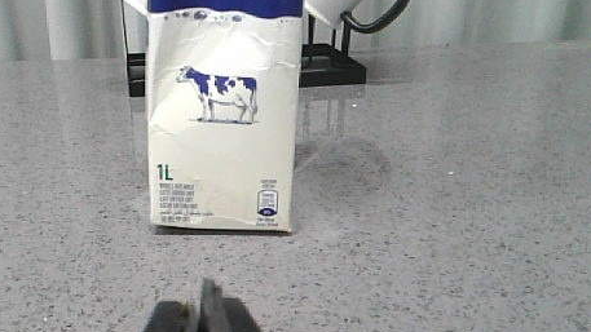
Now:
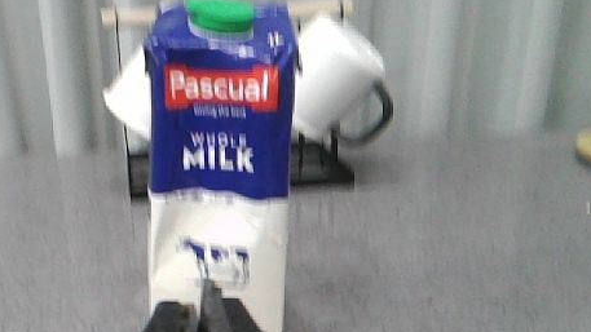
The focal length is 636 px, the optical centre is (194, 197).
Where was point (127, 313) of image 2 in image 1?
[124, 182]
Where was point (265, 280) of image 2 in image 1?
[275, 115]
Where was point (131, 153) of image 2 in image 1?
[131, 53]
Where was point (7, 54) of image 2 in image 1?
out of view
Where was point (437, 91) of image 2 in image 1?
out of view
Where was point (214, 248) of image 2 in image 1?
[218, 77]
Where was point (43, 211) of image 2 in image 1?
[37, 103]
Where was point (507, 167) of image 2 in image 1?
[525, 69]
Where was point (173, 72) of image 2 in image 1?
out of view
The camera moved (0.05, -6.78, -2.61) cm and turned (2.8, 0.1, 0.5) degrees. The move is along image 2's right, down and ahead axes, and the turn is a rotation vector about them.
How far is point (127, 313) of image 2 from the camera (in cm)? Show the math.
Same point in image 1: (124, 182)
Lens distortion: small
Corrected for the turn = (124, 182) rotated by (-2.8, -0.1, -0.5) degrees = (123, 214)
Parallax in y = 214 − 313 = -99 px
Pixels from centre = 214 − 197 = 17 px
Depth = (focal length × move down − pixels from centre × move ahead) / parallax = (636 × (-6.78) − 17 × (-2.61)) / (-99) = (-4312.08 − (-44.37)) / (-99) = -4267.71 / (-99) = 43.1 cm
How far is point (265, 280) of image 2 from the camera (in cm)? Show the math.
Same point in image 1: (275, 115)
Lens distortion: small
Corrected for the turn = (275, 115) rotated by (-2.8, -0.1, -0.5) degrees = (273, 146)
Parallax in y = 146 − 280 = -134 px
Pixels from centre = 146 − 197 = -51 px
Depth = (focal length × move down − pixels from centre × move ahead) / parallax = (636 × (-6.78) − (-51) × (-2.61)) / (-134) = (-4312.08 − 133.11) / (-134) = -4445.19 / (-134) = 33.2 cm
